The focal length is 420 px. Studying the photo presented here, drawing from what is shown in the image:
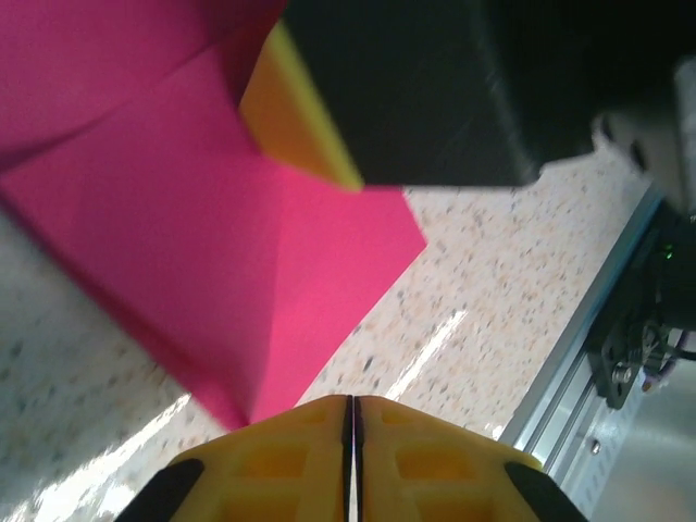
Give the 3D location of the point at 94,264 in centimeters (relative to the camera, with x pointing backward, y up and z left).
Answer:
(-9.3, -0.1, 5.6)

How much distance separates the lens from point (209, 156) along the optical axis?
107mm

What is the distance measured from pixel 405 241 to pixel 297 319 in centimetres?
5.1

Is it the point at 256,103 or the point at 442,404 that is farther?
the point at 442,404

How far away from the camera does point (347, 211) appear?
136mm

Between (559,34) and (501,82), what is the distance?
12mm

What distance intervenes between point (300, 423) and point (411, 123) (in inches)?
2.31

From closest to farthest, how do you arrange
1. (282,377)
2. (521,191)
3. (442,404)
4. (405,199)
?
(282,377)
(405,199)
(442,404)
(521,191)

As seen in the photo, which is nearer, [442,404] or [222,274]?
[222,274]

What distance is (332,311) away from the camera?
0.136 meters

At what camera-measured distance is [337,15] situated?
0.072 metres

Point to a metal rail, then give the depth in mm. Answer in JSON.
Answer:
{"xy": [557, 398], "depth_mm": 248}

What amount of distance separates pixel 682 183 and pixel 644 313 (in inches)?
11.14

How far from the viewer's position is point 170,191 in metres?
0.101

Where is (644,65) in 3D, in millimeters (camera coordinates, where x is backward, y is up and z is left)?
(-62, 29, -44)

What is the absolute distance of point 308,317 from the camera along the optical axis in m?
0.130

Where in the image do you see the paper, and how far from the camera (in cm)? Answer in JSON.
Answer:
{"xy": [219, 250], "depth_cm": 11.0}

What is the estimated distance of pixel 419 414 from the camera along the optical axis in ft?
0.257

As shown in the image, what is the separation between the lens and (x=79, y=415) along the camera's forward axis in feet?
0.309
